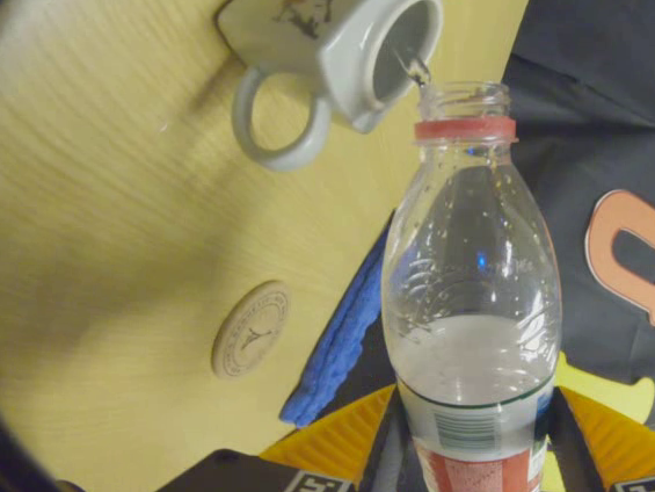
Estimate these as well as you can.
Checking: how far is pixel (x=511, y=362) from my camera right now? Give it in m. 0.093 meters
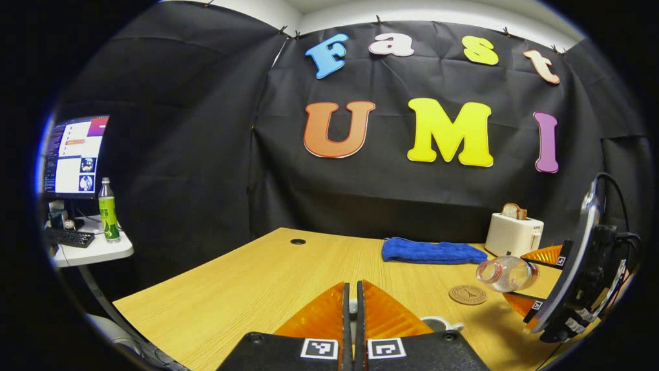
Checking: how far is the teapot located at (x=438, y=324) from my camera right now? Give it in m. 0.175 meters
